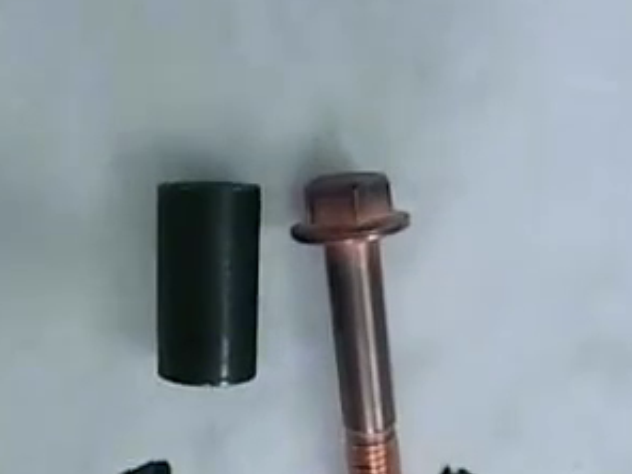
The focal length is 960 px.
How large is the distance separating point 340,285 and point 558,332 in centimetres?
4.5

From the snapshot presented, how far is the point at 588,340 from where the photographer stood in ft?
0.607

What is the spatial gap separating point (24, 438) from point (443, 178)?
90 millimetres

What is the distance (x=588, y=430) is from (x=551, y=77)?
0.066 metres

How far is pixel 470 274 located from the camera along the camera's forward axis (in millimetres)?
180

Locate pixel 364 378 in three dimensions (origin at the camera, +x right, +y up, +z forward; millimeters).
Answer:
(9, -25, 170)

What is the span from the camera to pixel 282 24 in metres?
0.170

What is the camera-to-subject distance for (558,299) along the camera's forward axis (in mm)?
183

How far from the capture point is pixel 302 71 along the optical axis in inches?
6.73

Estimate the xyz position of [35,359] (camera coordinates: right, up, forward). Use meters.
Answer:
(-0.051, -0.022, 0.171)

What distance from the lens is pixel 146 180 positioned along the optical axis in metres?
0.170

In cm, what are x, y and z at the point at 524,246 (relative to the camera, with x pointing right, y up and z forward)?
(3.8, -0.2, 18.1)

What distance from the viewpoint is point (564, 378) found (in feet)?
0.608

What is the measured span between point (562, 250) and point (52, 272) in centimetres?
9.3

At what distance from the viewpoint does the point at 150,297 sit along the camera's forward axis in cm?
17.3

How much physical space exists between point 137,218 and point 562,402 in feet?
0.287

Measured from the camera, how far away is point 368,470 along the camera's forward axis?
174mm

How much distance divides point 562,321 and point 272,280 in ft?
0.181
